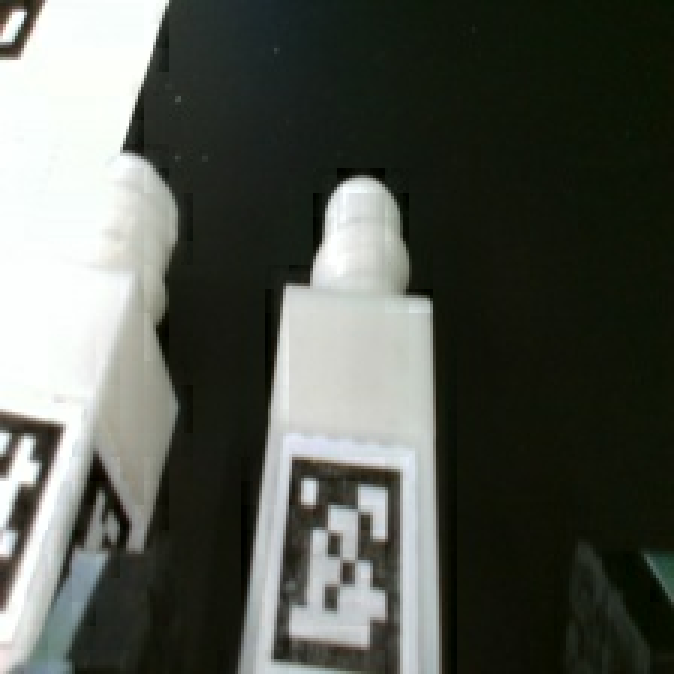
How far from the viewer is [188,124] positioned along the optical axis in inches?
6.38

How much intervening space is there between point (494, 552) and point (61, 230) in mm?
133

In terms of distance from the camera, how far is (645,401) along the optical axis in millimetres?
123

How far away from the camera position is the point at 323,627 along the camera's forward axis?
0.242ft

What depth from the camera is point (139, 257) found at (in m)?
0.113

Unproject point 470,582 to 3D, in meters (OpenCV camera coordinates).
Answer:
(0.029, 0.032, 0.107)

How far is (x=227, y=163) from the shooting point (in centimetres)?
15.5

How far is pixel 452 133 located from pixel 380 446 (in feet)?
0.310

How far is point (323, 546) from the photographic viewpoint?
0.078 m

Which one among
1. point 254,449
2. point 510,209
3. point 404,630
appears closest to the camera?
point 404,630

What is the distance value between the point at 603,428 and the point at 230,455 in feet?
0.307

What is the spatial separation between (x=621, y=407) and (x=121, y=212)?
0.128 metres

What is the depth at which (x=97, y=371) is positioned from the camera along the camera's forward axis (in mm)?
92

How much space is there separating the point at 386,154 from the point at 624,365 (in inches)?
3.04

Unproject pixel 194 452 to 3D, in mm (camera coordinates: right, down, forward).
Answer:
(-37, 17, 118)

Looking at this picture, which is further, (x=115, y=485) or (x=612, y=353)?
(x=612, y=353)

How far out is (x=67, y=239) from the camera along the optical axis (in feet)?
0.470

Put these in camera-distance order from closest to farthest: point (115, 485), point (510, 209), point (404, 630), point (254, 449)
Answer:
point (404, 630), point (115, 485), point (254, 449), point (510, 209)

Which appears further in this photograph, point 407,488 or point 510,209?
point 510,209

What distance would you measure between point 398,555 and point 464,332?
0.204 ft

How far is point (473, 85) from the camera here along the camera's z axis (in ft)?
0.552

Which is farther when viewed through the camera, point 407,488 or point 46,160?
point 46,160

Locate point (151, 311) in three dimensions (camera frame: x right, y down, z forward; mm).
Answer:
(-46, -3, 115)
